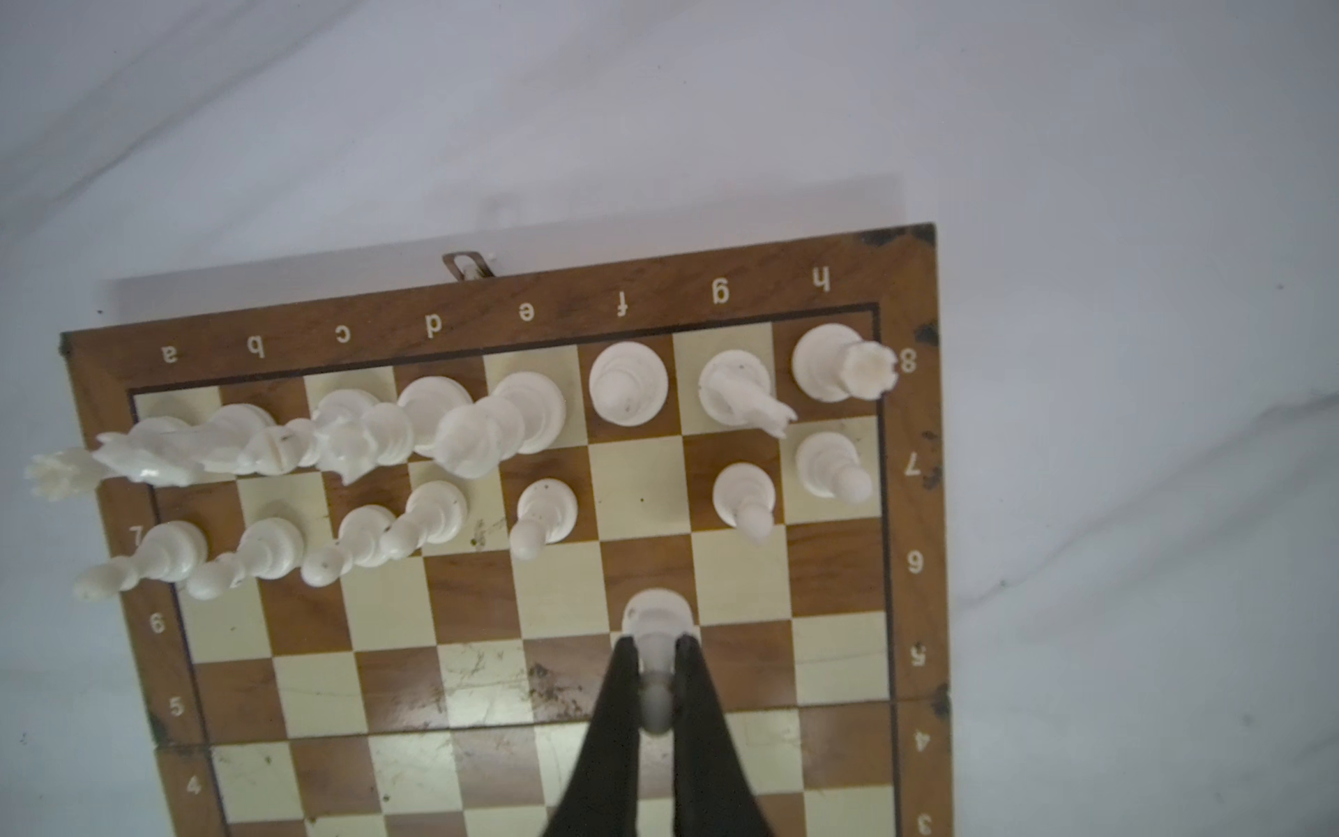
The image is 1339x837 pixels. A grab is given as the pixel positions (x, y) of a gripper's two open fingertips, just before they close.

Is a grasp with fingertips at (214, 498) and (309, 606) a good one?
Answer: Yes

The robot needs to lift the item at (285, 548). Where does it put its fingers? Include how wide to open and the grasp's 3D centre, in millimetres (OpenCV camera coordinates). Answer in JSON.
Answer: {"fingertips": [[227, 509], [302, 590]], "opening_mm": 29, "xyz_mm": [-106, 40, 129]}

